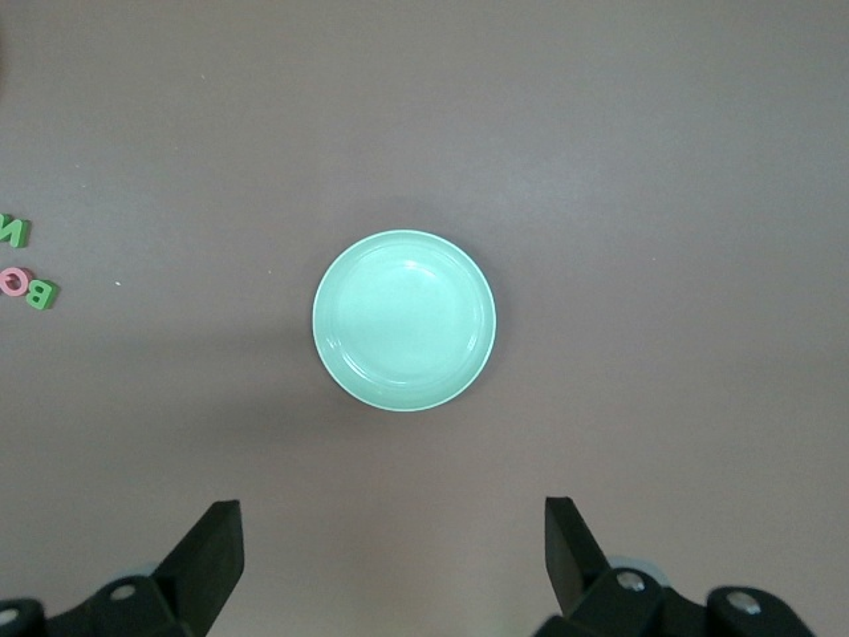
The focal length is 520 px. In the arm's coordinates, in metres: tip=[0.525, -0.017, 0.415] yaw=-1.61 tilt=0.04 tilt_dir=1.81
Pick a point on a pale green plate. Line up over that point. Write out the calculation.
Pale green plate: pixel (402, 320)
Where the gripper would land: (427, 327)
Error right in the picture ~ -0.027 m
Error up in the picture ~ 0.008 m
Picture right, in the arm's axes = (cos(yaw), sin(yaw)) = (cos(-1.61), sin(-1.61)) = (-0.039, -0.999)
Picture up, in the arm's axes = (-sin(yaw), cos(yaw)) = (0.999, -0.039)
Move = error right * picture right + error up * picture up = -0.027 * (-0.039, -0.999) + 0.008 * (0.999, -0.039) = (0.009, 0.027) m
Goal = tip + move = (0.525, -0.017) + (0.009, 0.027) = (0.534, 0.010) m
Distance to move = sqrt(0.009**2 + 0.027**2) = 0.028 m
Lined up before moving (within 0.02 m)? 0.028 >= 0.02, so no
